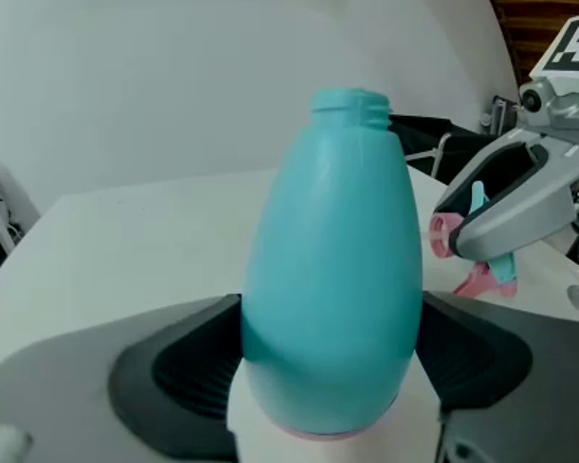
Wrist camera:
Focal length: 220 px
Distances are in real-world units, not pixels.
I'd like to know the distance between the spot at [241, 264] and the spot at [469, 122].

about 88.0 inches

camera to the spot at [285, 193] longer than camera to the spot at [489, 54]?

no

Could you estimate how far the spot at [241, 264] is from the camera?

about 9.4 inches

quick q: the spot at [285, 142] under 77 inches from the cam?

yes

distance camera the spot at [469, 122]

about 54.2 inches

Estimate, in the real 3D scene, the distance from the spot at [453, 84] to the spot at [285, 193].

about 76.8 inches

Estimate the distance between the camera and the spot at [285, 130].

about 41.3 inches

